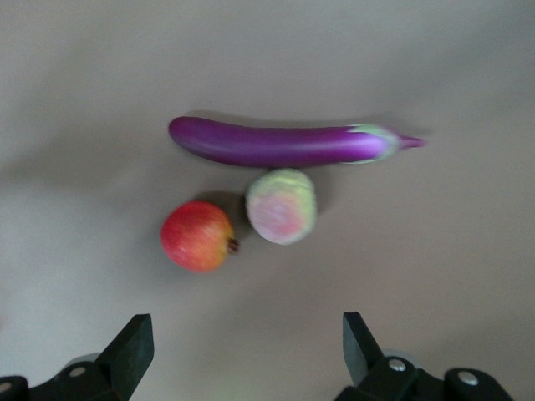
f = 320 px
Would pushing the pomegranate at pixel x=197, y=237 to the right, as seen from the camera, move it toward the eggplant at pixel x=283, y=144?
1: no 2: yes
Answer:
2
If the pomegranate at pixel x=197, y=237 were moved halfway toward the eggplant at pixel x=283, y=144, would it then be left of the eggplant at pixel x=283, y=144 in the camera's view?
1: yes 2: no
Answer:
1
